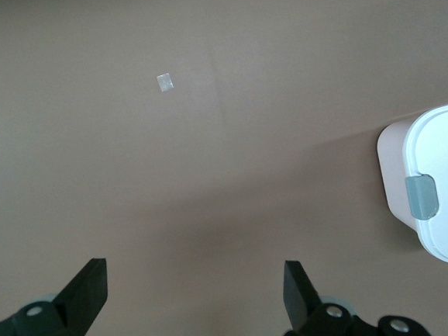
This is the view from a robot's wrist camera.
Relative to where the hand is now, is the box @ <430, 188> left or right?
right

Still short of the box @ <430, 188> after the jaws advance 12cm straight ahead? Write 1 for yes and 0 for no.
1

